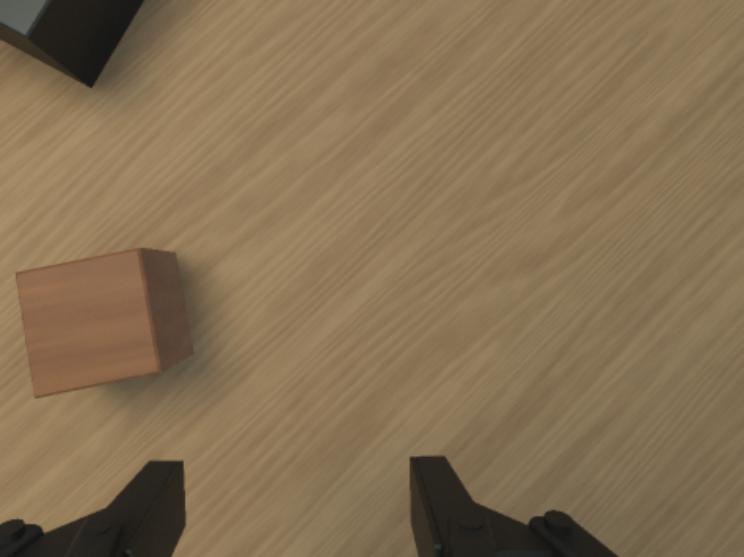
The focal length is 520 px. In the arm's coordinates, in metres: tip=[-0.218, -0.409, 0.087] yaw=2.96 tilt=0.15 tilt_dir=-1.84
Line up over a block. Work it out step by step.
Block: pixel (102, 319)
Where the gripper would land: (313, 389)
Gap right in the image ≈ -0.069 m
Gap up in the image ≈ 0.035 m
Image right, in the arm's axes = (cos(yaw), sin(yaw)) = (cos(2.96), sin(2.96)) = (-0.984, 0.181)
Image up, in the arm's axes = (-sin(yaw), cos(yaw)) = (-0.181, -0.984)
Move = gap right · image right + gap up · image up = -0.069 · (-0.984, 0.181) + 0.035 · (-0.181, -0.984) = (0.062, -0.047) m
Target = tip + move = (-0.218, -0.409) + (0.062, -0.047) = (-0.156, -0.456) m
Length of the move = √(0.062² + (-0.047)²) = 0.078 m
Lined up before moving (within 0.02 m)? 0.078 ≥ 0.02, so no
